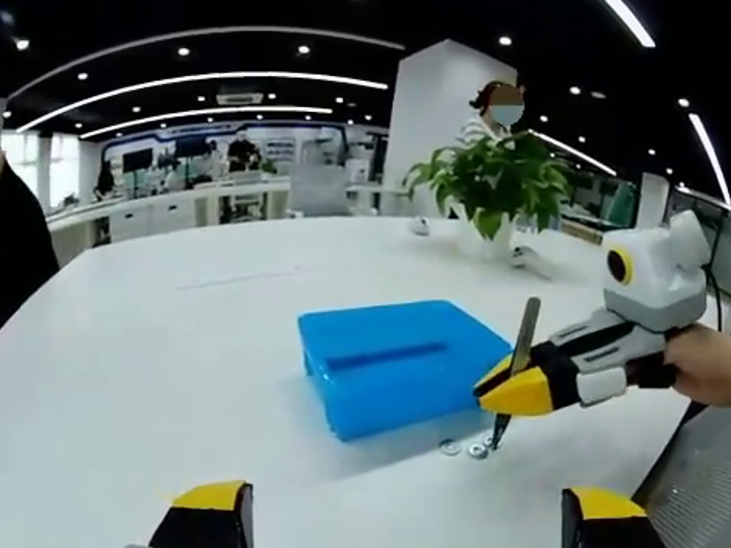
Work out how far the point at (x=408, y=357) is from the camera's viewpoint. Measure in m. Just the number.
0.33
Estimate, in the real 3D scene, the distance from the point at (x=408, y=357) to the point at (x=567, y=306). Measure in m. Just the number.
0.38
Where along the depth axis is the point at (x=354, y=466), counting from the camera, in m? Just the number.
0.20
Distance from camera to the point at (x=208, y=90) minus distance to the point at (x=567, y=306): what is it, in m? Just the number.
3.69
Need depth of the point at (x=171, y=112) from the camera. Measure in m. Just the number.
4.20
The point at (x=176, y=159) — depth, in m? Just the number.
4.24
Straight-line distance, the point at (x=171, y=112) to the point at (x=354, y=466), in m? Just the number.
5.89
